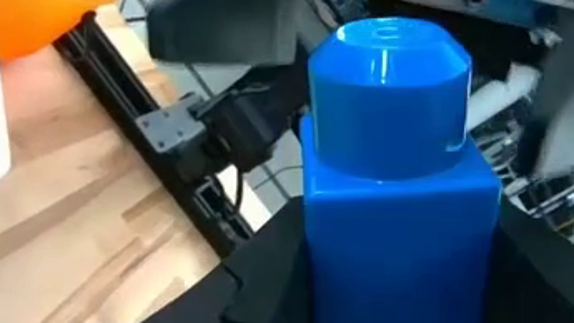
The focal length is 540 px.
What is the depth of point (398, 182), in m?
0.079
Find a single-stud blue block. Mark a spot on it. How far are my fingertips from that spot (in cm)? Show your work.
Where the fingertips would meet: pixel (385, 217), depth ≈ 11.0 cm
Single-stud blue block: pixel (403, 187), depth ≈ 7.9 cm
Forward = object depth - fingertip depth = 7.9 - 11.0 = -3.1 cm
Right of the fingertips ≈ 0.0 cm
Down from the fingertips ≈ -1.0 cm
Total distance = √(forward² + right² + down²) = √((-3.1)² + 0.0² + (-1.0)²) = 3.3 cm
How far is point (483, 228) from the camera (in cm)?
8.5
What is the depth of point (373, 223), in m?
0.080
